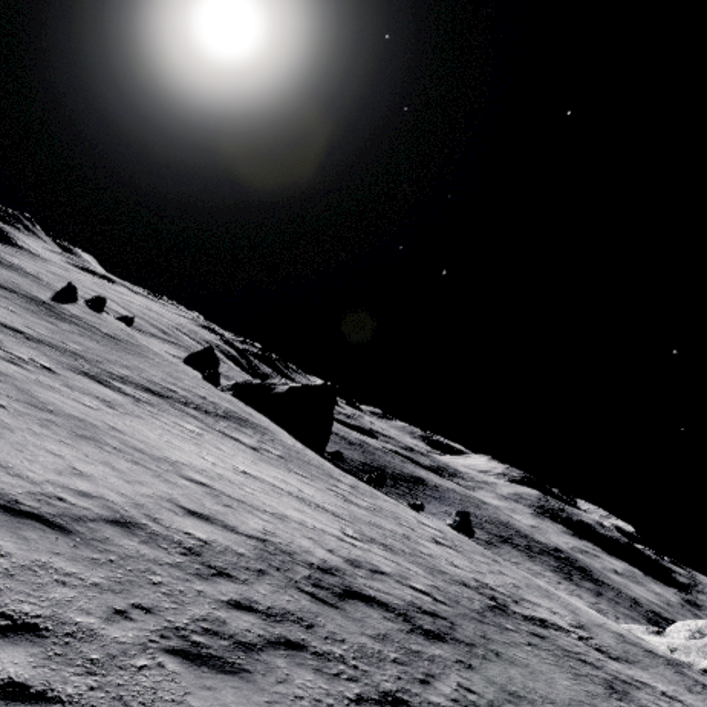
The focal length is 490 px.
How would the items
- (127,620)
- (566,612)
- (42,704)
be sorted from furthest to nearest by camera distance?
(566,612)
(127,620)
(42,704)

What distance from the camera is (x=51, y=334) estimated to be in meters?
27.9

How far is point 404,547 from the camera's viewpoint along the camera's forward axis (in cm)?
1918

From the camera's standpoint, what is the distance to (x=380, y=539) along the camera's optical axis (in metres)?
18.5

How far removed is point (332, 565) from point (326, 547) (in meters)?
1.36

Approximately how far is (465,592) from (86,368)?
63.5ft

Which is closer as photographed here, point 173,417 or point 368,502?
point 173,417

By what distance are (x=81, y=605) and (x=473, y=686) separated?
313 inches

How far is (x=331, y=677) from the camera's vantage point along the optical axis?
7651 mm

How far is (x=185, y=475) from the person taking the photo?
584 inches

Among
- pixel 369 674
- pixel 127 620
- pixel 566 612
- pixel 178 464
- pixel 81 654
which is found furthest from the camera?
pixel 566 612

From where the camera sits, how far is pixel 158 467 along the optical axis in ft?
46.9

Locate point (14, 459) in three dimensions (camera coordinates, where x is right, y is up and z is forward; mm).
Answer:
(-6820, -2252, 10339)

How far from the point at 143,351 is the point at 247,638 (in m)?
34.9

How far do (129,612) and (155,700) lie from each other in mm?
1723

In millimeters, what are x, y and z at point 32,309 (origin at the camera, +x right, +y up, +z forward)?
(-19809, 2363, 32821)

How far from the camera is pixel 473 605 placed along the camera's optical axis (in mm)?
15705

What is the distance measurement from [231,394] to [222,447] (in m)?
29.2

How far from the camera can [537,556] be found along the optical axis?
236ft

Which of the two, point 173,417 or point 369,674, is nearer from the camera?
point 369,674

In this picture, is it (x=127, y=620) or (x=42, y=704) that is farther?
(x=127, y=620)

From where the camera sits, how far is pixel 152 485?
1259 centimetres

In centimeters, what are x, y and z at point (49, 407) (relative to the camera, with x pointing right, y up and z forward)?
(-878, -173, 1496)
